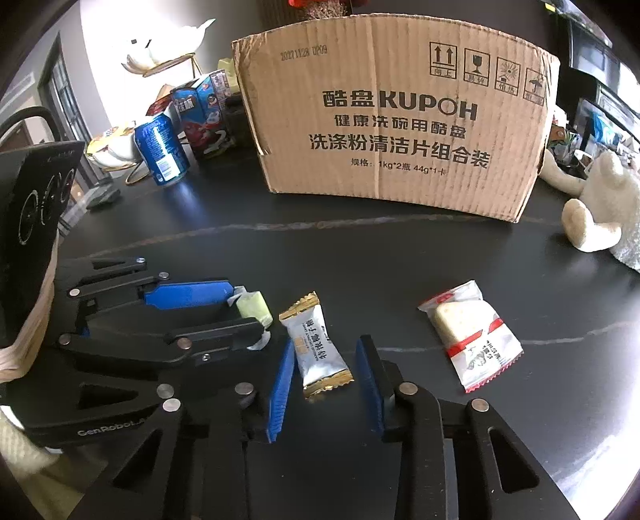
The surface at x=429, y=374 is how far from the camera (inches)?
4.6 inches.
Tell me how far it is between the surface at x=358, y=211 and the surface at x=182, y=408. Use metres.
About 0.186 metres, straight-line.
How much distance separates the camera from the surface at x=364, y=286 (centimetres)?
About 15.6 centimetres from the camera.
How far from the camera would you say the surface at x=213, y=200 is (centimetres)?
About 25.0 centimetres from the camera.
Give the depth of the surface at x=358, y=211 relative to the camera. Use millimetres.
Depth: 201 millimetres.
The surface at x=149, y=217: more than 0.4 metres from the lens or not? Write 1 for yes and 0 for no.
0
